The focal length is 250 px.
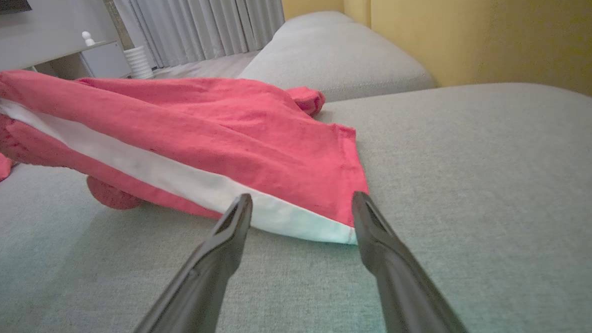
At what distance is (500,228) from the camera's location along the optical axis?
0.160 m

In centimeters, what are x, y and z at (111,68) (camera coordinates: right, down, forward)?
(-181.6, -96.1, 244.5)

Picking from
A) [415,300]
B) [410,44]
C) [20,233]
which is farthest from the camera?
[410,44]

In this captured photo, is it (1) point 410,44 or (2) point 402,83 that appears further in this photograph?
(1) point 410,44

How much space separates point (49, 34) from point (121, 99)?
3113 mm

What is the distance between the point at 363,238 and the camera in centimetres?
8.8

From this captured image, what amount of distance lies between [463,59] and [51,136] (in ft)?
2.189

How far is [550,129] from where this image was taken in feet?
0.815

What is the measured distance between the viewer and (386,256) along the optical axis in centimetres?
7.5

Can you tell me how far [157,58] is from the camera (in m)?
3.603

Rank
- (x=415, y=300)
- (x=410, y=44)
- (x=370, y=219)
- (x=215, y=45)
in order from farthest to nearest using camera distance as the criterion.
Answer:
1. (x=215, y=45)
2. (x=410, y=44)
3. (x=370, y=219)
4. (x=415, y=300)

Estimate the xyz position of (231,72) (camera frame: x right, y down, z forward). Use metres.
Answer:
(-0.649, -0.943, 2.550)

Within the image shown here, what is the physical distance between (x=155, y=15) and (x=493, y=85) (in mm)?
4111

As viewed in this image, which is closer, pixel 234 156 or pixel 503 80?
pixel 234 156

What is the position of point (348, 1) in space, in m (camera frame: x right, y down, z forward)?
(0.423, -1.335, 2.052)

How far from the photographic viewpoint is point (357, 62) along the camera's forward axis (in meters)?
0.649

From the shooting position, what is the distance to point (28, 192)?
0.313 m

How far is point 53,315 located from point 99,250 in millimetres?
53

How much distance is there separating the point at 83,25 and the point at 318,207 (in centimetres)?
356.3

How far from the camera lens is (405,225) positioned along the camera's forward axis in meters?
0.172

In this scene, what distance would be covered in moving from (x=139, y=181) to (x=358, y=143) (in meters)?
0.206

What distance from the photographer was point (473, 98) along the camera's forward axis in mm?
336

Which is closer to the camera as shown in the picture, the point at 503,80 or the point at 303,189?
the point at 303,189
